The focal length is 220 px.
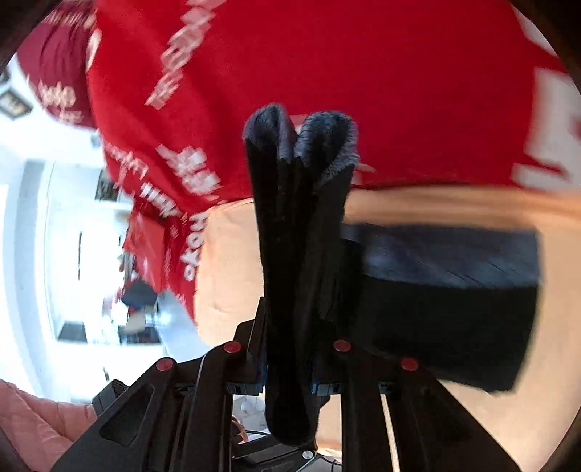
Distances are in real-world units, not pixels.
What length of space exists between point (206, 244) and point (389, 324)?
656 millimetres

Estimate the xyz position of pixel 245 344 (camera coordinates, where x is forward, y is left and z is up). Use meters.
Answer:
(0.082, 0.017, -0.039)

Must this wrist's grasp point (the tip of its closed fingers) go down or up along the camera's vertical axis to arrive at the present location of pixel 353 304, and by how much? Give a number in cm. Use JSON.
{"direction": "down", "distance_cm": 4.2}

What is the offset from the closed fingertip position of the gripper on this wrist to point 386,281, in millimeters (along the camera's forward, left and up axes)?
(135, -125, -7)

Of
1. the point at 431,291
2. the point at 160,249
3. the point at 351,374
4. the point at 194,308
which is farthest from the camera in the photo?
the point at 160,249

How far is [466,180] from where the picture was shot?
0.665ft

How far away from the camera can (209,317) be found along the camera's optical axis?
0.683 metres

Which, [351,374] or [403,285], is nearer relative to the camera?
[351,374]

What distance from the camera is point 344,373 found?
0.067 metres

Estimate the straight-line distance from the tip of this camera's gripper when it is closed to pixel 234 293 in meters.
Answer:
0.470

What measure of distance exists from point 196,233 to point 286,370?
862 mm

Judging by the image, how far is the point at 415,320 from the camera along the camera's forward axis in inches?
9.02

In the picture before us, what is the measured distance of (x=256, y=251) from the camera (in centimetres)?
51.8

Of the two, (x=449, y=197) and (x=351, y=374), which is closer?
(x=351, y=374)

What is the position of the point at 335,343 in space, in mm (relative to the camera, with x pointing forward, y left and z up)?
(80, -19, -37)

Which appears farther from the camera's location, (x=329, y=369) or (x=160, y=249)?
(x=160, y=249)

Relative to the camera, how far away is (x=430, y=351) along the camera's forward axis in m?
0.206

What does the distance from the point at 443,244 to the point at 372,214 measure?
0.409 ft

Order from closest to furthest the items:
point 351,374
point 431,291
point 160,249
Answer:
point 351,374
point 431,291
point 160,249

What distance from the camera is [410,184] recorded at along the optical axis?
0.269 meters

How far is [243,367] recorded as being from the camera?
70mm

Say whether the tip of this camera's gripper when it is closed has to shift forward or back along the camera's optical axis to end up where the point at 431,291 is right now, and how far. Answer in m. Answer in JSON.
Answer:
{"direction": "forward", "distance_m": 0.092}

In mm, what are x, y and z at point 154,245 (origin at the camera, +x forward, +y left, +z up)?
(1261, 858, 9)

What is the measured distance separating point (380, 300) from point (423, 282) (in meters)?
0.061

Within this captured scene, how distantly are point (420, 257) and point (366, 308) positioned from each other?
98mm

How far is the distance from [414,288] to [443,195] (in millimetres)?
126

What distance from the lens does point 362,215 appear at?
334mm
